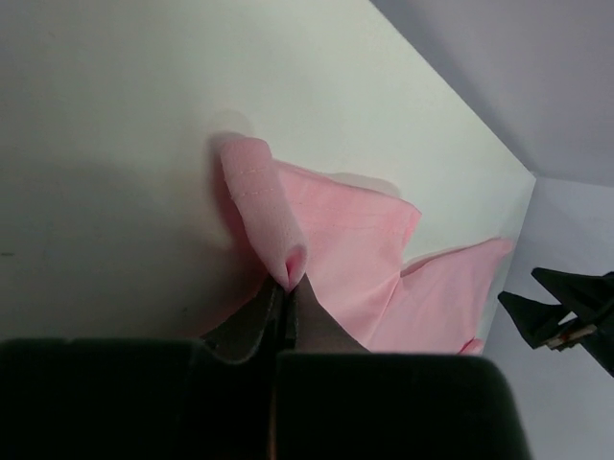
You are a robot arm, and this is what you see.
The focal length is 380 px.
Is the surface at [146, 181] at less than 4 centimetres from the camera?
no
Does the surface at [131, 249] or the surface at [572, 325] sit farther from the camera?
The surface at [572, 325] is deeper.
What depth does the camera see the surface at [516, 364] at? A rough figure will do.
The camera is 74 centimetres from the surface at [516, 364].
Estimate depth: the surface at [325, 224]. A rough figure will do.
18 centimetres.
Let me know the depth of the surface at [158, 245]. A rough figure will do.
Close to 11 centimetres.
